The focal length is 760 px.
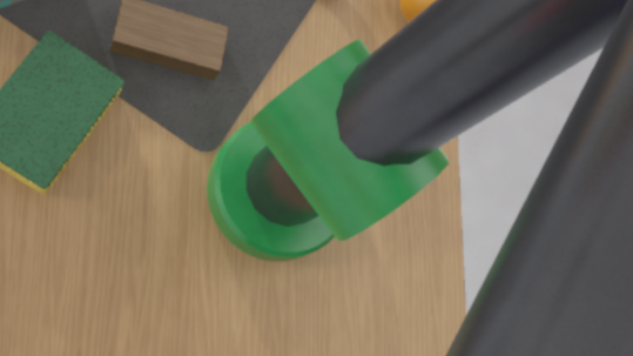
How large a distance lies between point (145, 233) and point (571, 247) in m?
0.47

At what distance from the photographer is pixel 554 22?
1.196ft

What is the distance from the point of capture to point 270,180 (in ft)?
1.92

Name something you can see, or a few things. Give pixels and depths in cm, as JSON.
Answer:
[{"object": "block", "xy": [169, 39], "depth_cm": 65.8}, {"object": "sponge", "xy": [44, 112], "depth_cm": 60.3}]

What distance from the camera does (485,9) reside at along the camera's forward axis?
1.266 ft

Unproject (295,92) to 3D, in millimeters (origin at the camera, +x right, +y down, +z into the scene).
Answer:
(-14, -55, 485)

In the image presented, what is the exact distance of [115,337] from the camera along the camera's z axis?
1.997ft

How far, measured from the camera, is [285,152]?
50.7cm

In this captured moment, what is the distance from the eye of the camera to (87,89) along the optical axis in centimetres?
62.0

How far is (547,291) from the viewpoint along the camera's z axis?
0.22m

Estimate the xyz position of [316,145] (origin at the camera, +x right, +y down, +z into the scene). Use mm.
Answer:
(0, -21, 491)

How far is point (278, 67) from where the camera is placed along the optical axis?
2.361 ft
